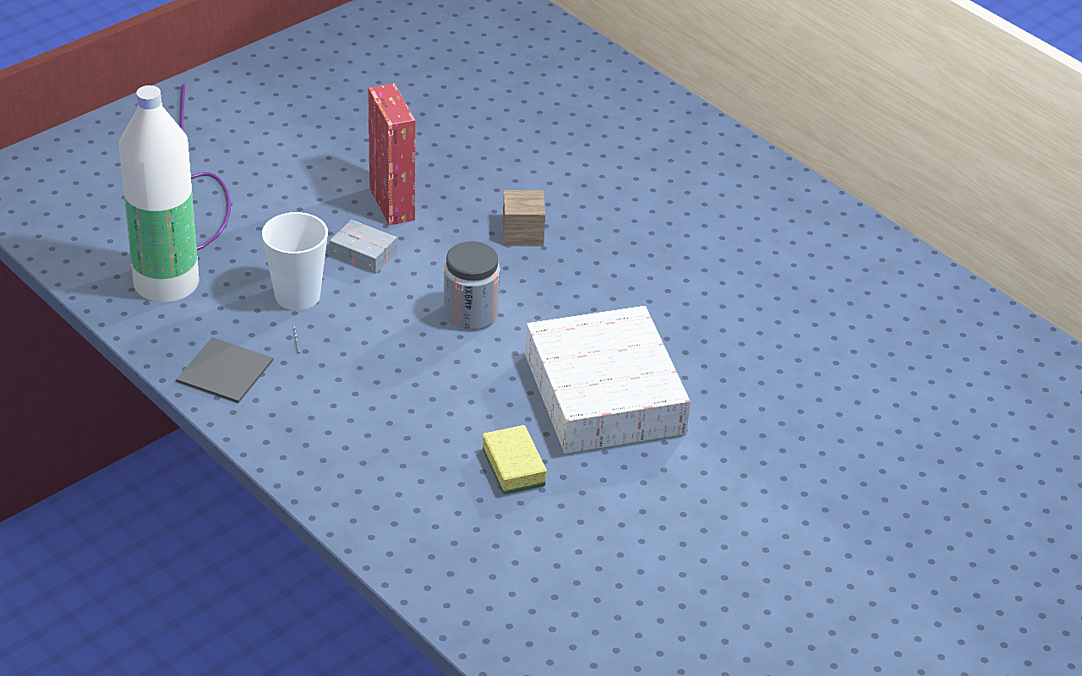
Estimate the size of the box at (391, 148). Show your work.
True span: about 19.8 cm
Edge pixels: (391, 84), (393, 224)
Span in the image = sqrt((393 - 391)^2 + (224 - 84)^2) = 140 px
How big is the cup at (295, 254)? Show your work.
True span: about 13.0 cm
Edge pixels: (295, 212), (295, 309)
Span in the image = 309 - 212 = 97 px
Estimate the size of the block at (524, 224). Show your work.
True span: about 7.7 cm
Edge pixels: (524, 190), (524, 245)
Span in the image = 245 - 190 = 55 px
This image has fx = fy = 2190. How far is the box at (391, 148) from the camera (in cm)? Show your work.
Distance = focal length * true span / span in the image = 2190 * 19.8 / 140 = 309.7 cm
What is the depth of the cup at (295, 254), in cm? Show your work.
Distance = focal length * true span / span in the image = 2190 * 13.0 / 97 = 293.5 cm
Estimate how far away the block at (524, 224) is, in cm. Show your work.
Distance = focal length * true span / span in the image = 2190 * 7.7 / 55 = 306.6 cm
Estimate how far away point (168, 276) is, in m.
2.912
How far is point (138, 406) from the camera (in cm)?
367.8
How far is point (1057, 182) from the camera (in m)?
2.862
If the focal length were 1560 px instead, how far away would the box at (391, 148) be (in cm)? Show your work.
Distance = focal length * true span / span in the image = 1560 * 19.8 / 140 = 220.6 cm
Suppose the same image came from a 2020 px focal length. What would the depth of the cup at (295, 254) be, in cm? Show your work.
Distance = focal length * true span / span in the image = 2020 * 13.0 / 97 = 270.7 cm
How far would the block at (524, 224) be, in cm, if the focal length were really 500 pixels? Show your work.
Distance = focal length * true span / span in the image = 500 * 7.7 / 55 = 70.0 cm
